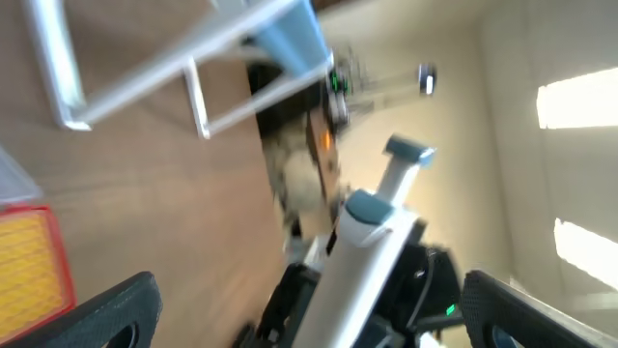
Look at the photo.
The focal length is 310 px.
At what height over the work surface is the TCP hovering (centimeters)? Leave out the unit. 27.7
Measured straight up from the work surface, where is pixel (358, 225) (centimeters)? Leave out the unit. 29.3
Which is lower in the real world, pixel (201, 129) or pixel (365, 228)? pixel (201, 129)
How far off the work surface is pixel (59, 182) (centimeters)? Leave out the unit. 0.0
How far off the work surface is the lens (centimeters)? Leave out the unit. 30.1
